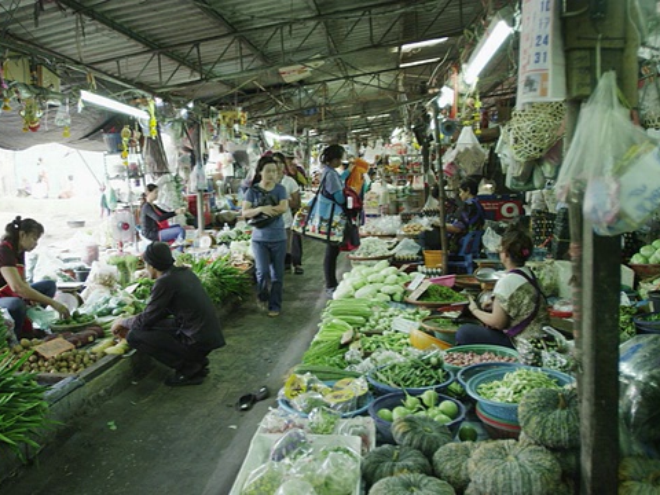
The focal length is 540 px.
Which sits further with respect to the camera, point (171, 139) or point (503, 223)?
point (171, 139)

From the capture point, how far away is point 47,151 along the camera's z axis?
78.5 feet

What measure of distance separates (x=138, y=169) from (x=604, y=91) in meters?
10.4

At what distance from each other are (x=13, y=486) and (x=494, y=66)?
9615 millimetres

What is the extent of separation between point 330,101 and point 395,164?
1049cm

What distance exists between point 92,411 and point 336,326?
7.35ft

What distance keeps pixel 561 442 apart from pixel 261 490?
1.20 m

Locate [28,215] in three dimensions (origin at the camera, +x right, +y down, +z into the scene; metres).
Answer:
(-12.92, -1.38, 22.04)

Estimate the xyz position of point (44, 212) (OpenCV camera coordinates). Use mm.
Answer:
(-12543, -1542, 22682)

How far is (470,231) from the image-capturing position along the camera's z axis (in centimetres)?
775

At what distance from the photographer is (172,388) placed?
5.07 meters

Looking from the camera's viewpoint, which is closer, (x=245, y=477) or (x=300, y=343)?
(x=245, y=477)

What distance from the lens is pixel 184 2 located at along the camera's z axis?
609 centimetres

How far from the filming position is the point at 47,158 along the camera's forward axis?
78.8 feet

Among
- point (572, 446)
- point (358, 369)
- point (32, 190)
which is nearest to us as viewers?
point (572, 446)

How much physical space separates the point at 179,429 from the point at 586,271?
11.3ft

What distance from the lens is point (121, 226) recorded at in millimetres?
10571

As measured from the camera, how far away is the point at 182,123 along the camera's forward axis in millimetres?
10510

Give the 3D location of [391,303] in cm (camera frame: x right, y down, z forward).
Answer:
(62, 57, 552)

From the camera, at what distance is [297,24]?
7.91 m

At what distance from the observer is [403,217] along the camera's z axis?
1149cm

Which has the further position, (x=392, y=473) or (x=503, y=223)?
(x=503, y=223)

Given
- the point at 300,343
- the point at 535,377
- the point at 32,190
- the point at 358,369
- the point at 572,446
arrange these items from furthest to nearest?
the point at 32,190, the point at 300,343, the point at 358,369, the point at 535,377, the point at 572,446
